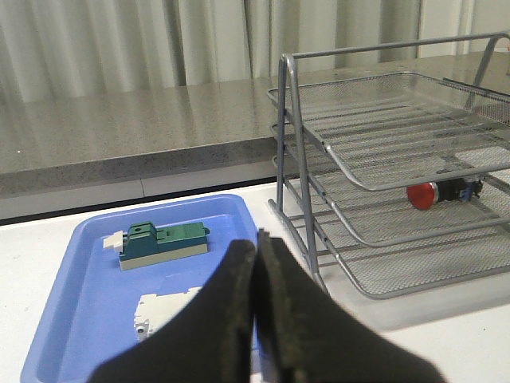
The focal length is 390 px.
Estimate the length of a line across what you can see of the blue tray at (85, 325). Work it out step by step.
Actual size ≈ 32.4 cm
Opposite edges: (29, 350), (210, 196)
Size in pixels = √((210 − 29)² + (350 − 196)²) = 238 px
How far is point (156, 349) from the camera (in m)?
0.065
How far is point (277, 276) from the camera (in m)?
0.091
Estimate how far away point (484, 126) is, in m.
0.522
